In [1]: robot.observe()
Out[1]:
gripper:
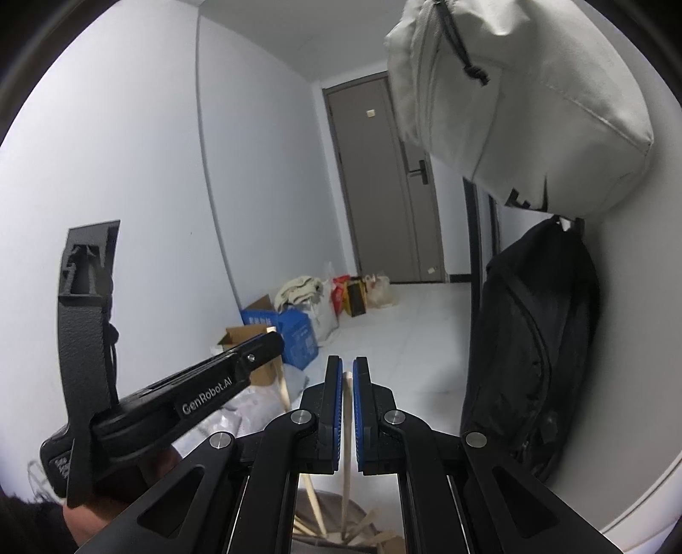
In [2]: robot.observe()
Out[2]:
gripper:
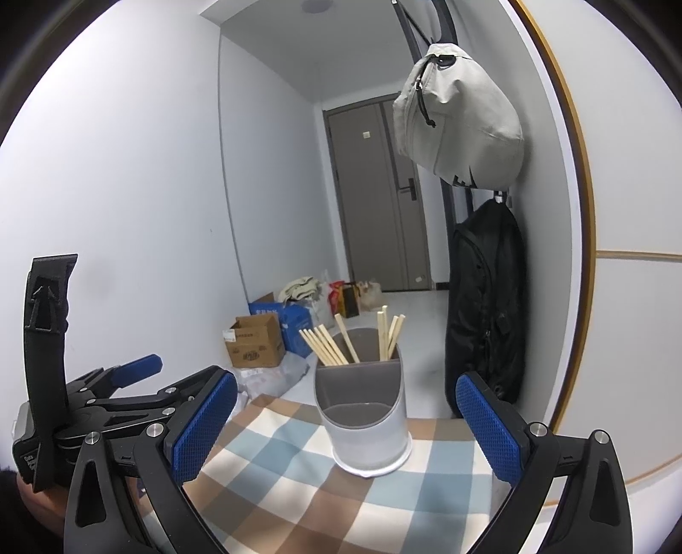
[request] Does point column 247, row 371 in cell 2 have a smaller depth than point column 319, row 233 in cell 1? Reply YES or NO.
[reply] YES
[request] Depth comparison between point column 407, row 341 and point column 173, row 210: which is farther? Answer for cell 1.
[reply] Point column 407, row 341
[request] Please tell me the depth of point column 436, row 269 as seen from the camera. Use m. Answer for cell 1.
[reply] 2.26 m
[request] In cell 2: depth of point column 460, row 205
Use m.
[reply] 1.29 m
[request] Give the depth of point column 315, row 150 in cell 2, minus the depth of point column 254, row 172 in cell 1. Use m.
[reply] 0.91 m
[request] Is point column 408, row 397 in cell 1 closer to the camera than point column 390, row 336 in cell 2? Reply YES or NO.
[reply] NO
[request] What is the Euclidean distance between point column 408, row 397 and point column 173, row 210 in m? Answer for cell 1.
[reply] 1.31 m
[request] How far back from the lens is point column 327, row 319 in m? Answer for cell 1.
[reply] 1.60 m
